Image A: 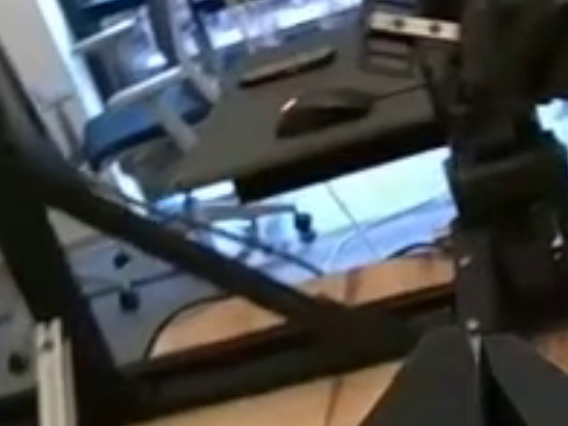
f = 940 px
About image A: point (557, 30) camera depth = 46 cm
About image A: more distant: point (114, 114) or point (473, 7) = point (114, 114)
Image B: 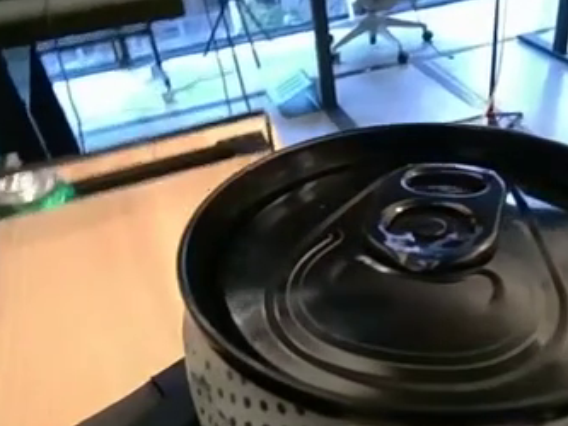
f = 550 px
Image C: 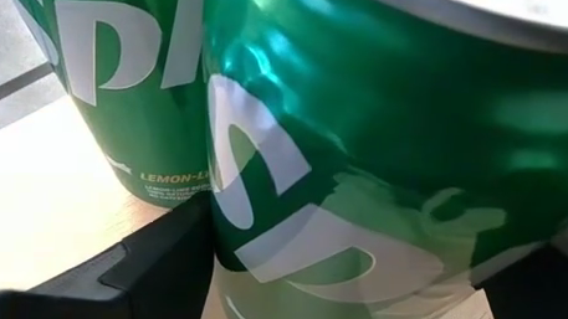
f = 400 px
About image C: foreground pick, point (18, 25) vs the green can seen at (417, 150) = the green can seen at (417, 150)
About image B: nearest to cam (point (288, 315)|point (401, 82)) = point (288, 315)
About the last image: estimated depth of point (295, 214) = 7 cm
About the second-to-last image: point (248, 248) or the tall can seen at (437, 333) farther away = point (248, 248)
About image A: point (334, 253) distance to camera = 302 cm
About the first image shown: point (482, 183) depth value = 67 cm
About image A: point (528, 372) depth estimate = 9 cm
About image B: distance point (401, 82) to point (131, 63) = 160 cm
